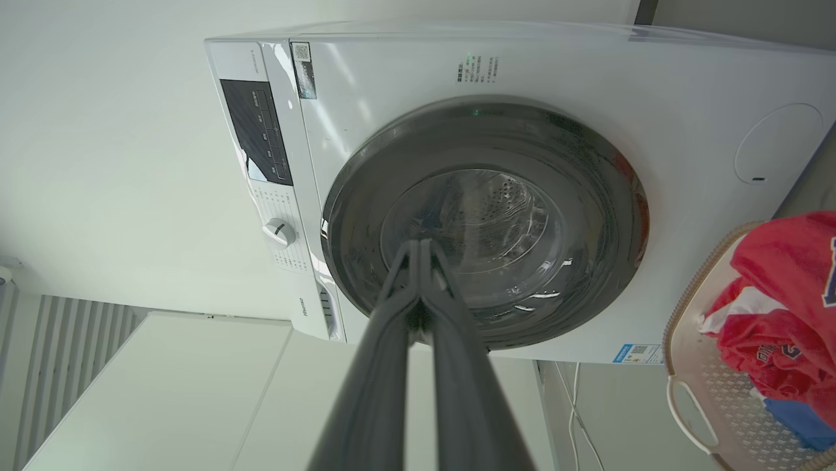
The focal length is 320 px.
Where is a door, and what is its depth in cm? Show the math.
Pixel: (588, 195)
Edge pixels: (336, 176), (639, 261)
Apparent size = √((639 − 336)² + (261 − 176)²) = 315 px
Actual size ≈ 45.2 cm
Depth = focal length × actual size ÷ apparent size = 320 × 45.2 ÷ 315 = 45.9 cm
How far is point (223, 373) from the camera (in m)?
1.355
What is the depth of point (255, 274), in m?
1.435
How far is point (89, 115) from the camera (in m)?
1.042
